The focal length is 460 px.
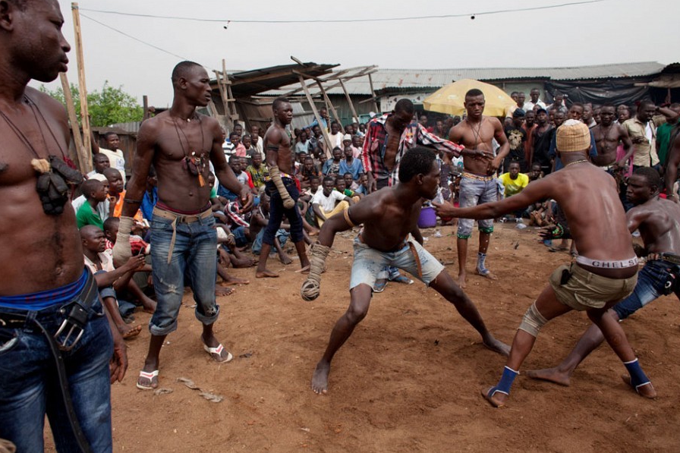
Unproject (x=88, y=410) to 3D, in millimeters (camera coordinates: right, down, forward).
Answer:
(-1019, 747, 1881)

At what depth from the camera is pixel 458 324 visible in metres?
4.71

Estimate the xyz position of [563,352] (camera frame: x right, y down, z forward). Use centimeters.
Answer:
(198, 111, 413)

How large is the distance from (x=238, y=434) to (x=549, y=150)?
739 centimetres

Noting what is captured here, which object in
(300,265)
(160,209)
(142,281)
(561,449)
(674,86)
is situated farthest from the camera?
(674,86)

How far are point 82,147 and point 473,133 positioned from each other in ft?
22.3

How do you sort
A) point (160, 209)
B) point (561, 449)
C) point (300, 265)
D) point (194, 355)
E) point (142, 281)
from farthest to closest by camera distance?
point (300, 265) → point (142, 281) → point (194, 355) → point (160, 209) → point (561, 449)

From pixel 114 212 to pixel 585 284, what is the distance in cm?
559

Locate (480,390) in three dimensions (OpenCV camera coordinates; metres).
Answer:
(1.06, 1.24, 3.52)

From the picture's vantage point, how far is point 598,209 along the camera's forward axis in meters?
3.14

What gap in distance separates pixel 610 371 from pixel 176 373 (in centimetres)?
358

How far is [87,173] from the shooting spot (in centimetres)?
825

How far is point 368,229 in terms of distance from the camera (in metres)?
3.78

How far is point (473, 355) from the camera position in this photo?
4.05 meters

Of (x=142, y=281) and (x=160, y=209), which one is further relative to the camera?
(x=142, y=281)

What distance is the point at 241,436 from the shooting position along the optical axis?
10.2ft

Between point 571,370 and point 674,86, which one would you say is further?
point 674,86

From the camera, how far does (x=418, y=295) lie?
18.5 feet

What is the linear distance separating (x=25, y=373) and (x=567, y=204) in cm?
317

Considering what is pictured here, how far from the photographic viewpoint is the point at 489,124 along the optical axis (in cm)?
605

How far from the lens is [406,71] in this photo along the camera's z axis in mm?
25669

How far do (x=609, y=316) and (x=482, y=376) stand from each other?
3.41 ft

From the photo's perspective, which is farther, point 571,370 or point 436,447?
point 571,370
